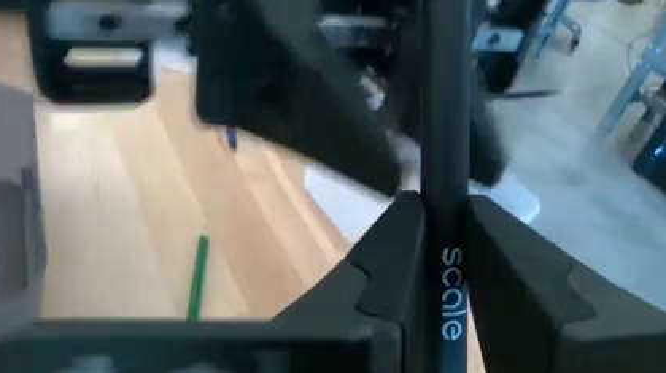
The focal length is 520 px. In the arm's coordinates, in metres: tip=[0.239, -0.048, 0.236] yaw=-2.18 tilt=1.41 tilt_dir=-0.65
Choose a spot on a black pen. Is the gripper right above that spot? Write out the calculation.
Black pen: at (441, 97)
Where the gripper would land: (438, 229)
Error right in the image ≈ -0.007 m
Error up in the image ≈ 0.007 m
Image right, in the arm's axes = (cos(yaw), sin(yaw)) = (cos(-2.18), sin(-2.18)) = (-0.572, -0.820)
Image up, in the arm's axes = (-sin(yaw), cos(yaw)) = (0.820, -0.572)
Move = error right × image right + error up × image up = -0.007 × (-0.572, -0.820) + 0.007 × (0.820, -0.572) = (0.010, 0.002) m
Target = tip + move = (0.239, -0.048) + (0.010, 0.002) = (0.249, -0.046) m
Length of the move = √(0.010² + 0.002²) = 0.010 m
Lined up (within 0.02 m)? 0.010 < 0.02, so yes
